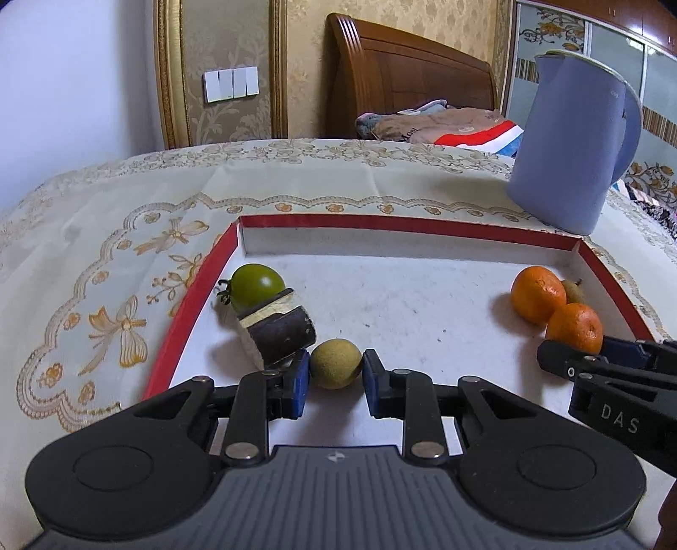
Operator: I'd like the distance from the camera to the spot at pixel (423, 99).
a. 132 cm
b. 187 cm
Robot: a.
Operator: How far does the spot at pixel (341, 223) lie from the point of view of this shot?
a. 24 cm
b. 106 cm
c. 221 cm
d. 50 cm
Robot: a.
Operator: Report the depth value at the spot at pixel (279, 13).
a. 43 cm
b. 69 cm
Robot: b.
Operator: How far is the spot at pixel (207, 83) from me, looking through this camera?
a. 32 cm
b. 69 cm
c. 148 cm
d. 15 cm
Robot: b.
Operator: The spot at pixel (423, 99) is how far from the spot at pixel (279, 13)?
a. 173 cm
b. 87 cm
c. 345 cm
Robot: b.
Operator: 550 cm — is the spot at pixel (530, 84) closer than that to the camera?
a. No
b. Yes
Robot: b.
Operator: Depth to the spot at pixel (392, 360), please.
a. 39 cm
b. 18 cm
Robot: b.
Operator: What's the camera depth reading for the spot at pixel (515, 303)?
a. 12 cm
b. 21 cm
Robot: b.
